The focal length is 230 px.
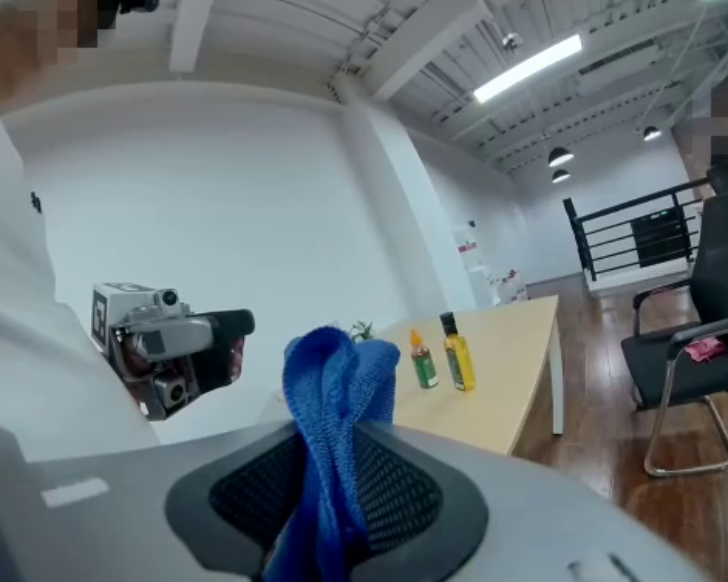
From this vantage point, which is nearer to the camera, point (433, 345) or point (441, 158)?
point (433, 345)

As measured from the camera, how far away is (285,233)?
1279mm

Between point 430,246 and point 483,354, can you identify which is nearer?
point 483,354

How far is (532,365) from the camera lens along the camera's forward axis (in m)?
0.538

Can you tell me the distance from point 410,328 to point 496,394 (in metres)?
0.889

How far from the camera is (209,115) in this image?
1109mm

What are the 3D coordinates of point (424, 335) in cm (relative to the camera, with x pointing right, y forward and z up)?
(30.2, 114.7, -22.0)

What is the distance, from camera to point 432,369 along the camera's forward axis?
2.121ft

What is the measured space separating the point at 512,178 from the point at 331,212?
261.62 inches

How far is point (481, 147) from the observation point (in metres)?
4.405

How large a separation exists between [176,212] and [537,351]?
155.9 cm

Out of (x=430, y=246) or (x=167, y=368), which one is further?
(x=430, y=246)

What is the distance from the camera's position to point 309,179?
1484 millimetres

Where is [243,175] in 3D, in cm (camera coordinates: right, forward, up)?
(-68.5, 118.7, 69.4)

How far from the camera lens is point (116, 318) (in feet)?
0.491

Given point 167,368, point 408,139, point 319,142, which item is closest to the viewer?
point 167,368

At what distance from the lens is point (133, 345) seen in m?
0.151

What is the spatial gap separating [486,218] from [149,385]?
13.935ft

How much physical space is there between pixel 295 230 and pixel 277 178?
0.374 m

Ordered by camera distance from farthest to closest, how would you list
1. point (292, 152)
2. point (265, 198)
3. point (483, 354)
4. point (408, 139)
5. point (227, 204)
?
point (408, 139) > point (292, 152) > point (265, 198) > point (227, 204) > point (483, 354)

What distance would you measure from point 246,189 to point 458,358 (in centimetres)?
133.0

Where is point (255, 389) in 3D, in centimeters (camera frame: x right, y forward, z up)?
(-50.8, 97.5, -47.1)

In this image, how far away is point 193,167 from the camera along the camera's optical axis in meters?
1.007
